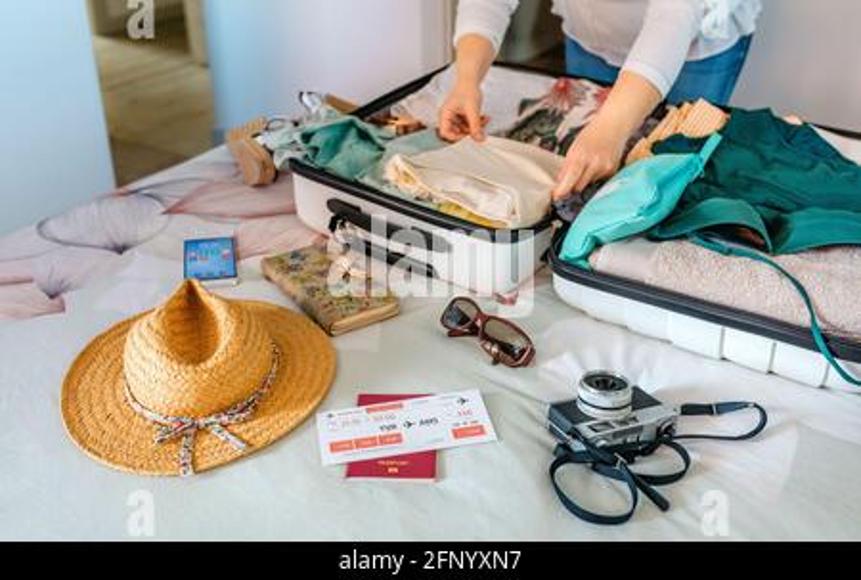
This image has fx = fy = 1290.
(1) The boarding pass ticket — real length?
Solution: 0.20 metres
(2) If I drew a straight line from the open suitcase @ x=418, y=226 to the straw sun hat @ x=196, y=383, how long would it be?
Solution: 0.44 metres
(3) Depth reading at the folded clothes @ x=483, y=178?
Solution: 1.76 metres
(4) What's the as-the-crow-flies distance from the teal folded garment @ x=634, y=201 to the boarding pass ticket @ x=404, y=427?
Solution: 0.42 metres
